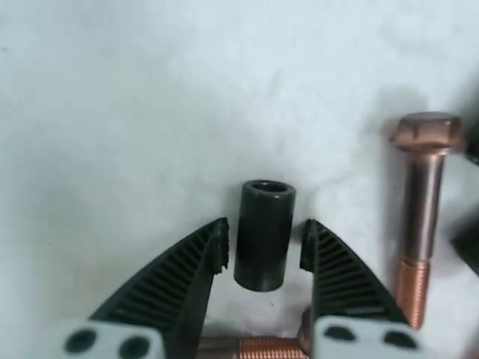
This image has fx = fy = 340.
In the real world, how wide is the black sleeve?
Approximately 20 millimetres.
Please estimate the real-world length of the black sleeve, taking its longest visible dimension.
Approximately 43 millimetres.
